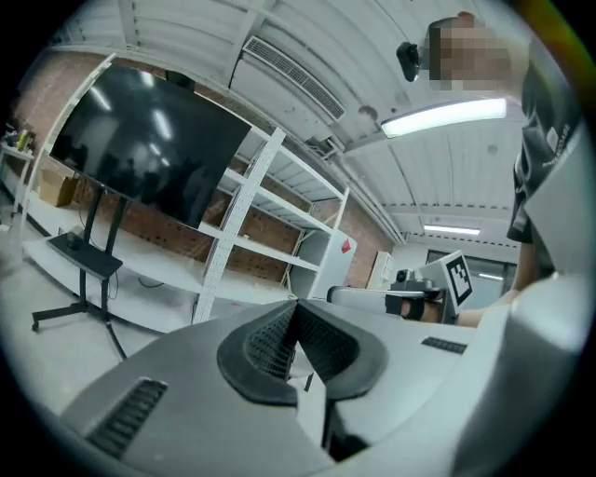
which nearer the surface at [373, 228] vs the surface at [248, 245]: surface at [248, 245]
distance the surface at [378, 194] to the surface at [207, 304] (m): 3.54
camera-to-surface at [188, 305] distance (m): 1.11
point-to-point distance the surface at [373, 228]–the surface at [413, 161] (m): 2.01
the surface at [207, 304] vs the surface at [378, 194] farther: surface at [378, 194]
